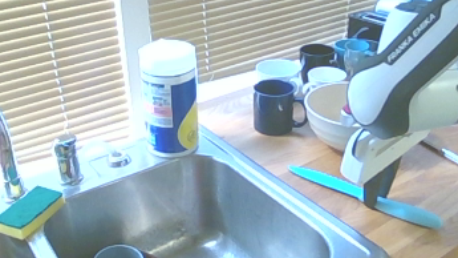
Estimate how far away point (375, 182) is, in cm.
82.5
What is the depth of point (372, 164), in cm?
76.1
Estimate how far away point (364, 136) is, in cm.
74.2
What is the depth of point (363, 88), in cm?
62.8
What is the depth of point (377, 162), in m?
0.77
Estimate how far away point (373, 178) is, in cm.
82.3
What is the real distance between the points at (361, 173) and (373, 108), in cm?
17.0
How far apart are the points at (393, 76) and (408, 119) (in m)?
0.06
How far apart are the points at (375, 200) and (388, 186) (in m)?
0.03
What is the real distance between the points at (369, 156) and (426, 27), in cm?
26.0
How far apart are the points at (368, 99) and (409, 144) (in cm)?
25.6
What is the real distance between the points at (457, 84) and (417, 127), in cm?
6.7
